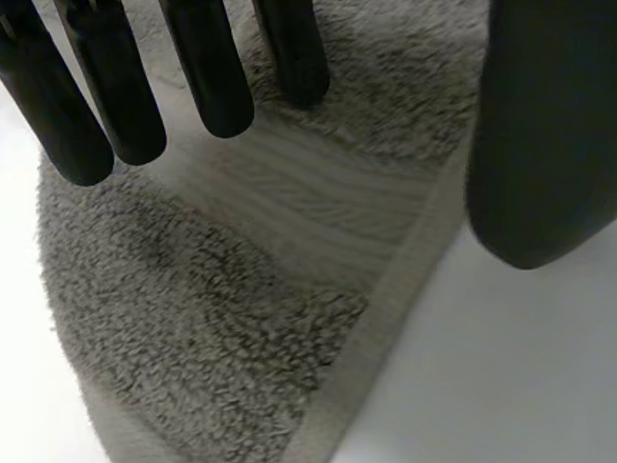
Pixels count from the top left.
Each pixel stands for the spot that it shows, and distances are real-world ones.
point-to-point distance the spot at (2, 127)–the spot at (614, 350):
403 millimeters
the spot at (30, 425) camera distance:
175 millimeters
the spot at (614, 350)/the spot at (2, 127) farther from lens:
the spot at (2, 127)
front-most of the spot at (0, 449), the spot at (12, 196):
the spot at (0, 449)
the spot at (30, 425) distance from the spot at (12, 196):
161 millimeters
